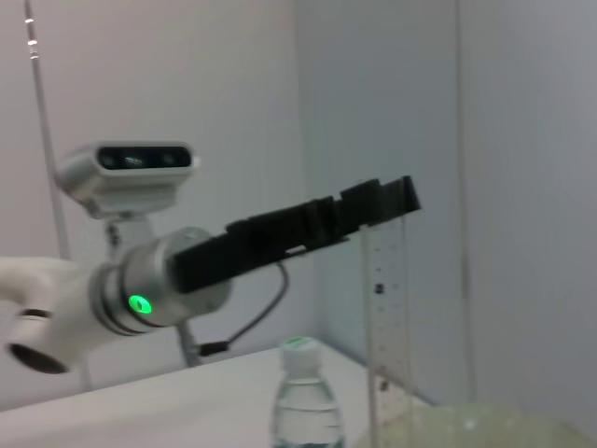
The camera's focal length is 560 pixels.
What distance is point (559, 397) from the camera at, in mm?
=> 540mm.
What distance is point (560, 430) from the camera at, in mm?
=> 533mm.
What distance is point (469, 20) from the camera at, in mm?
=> 572mm.
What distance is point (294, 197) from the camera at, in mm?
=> 955mm.
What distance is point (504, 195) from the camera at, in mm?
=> 563mm.
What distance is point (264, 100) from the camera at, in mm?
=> 910mm.
